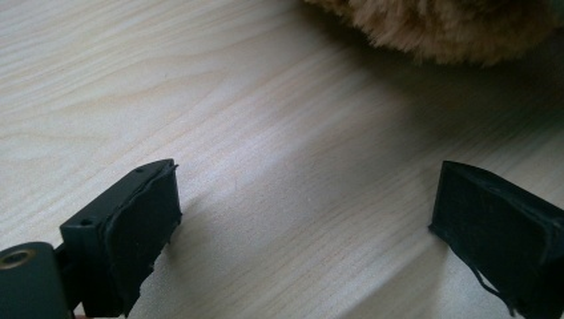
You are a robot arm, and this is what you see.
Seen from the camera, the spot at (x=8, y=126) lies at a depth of 0.12 metres.
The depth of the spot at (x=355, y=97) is 0.13 metres.
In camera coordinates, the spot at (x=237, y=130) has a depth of 0.12 metres.
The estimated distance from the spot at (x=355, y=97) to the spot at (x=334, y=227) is 0.06 metres.
